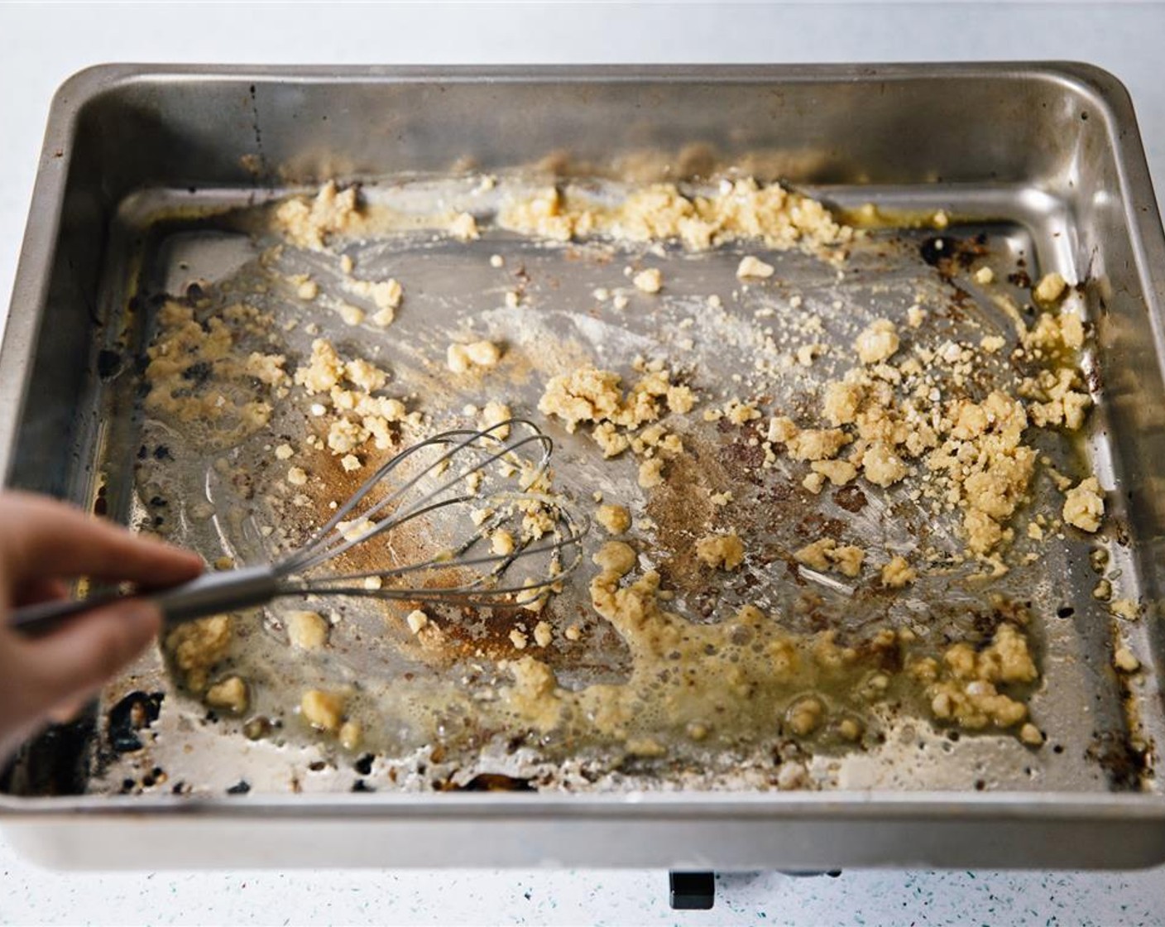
[INFO] sensor-to-wire whisk distance: 70.2 cm
[INFO] the wire whisk width (real): 5.5 cm
